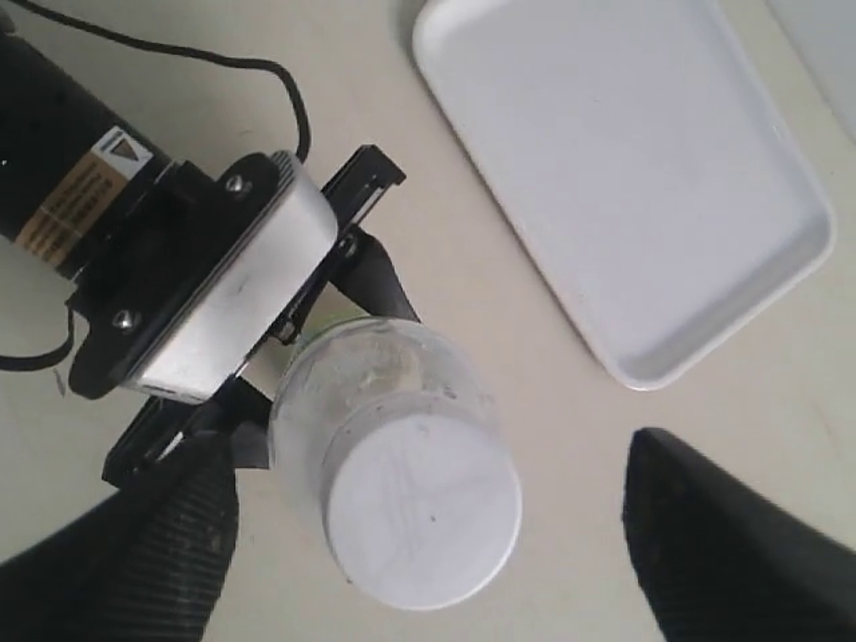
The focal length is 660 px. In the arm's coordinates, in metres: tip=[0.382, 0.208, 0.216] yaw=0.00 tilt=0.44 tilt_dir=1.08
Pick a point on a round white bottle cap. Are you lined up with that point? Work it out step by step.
Round white bottle cap: at (423, 502)
Going straight down, the gripper lands at: (413, 459)
Gap right in the picture: about 0.002 m
Gap up in the picture: about -0.008 m
Picture right, in the arm's axes = (cos(yaw), sin(yaw)) = (cos(0.00), sin(0.00)) = (1.000, 0.000)
Picture up, in the arm's axes = (-sin(yaw), cos(yaw)) = (0.000, 1.000)
Move = gap right * picture right + gap up * picture up = 0.002 * (1.000, 0.000) + (-0.008) * (0.000, 1.000) = (0.002, -0.008) m
New position = tip + move = (0.382, 0.208) + (0.002, -0.008) = (0.384, 0.200) m
Length of the move = sqrt(0.002^2 + (-0.008)^2) = 0.008 m
Lined up (within 0.02 m)? 0.008 < 0.02, so yes
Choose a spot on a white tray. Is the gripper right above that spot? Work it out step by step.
White tray: at (619, 126)
Going straight down, the gripper lands at: (413, 459)
Gap right in the picture: about 0.180 m
Gap up in the picture: about 0.149 m
Picture right, in the arm's axes = (cos(yaw), sin(yaw)) = (cos(0.00), sin(0.00)) = (1.000, 0.000)
Picture up, in the arm's axes = (-sin(yaw), cos(yaw)) = (0.000, 1.000)
Move = gap right * picture right + gap up * picture up = 0.180 * (1.000, 0.000) + 0.149 * (0.000, 1.000) = (0.180, 0.149) m
New position = tip + move = (0.382, 0.208) + (0.180, 0.149) = (0.562, 0.357) m
Length of the move = sqrt(0.180^2 + 0.149^2) = 0.234 m
Lined up (within 0.02 m)? 0.234 >= 0.02, so no
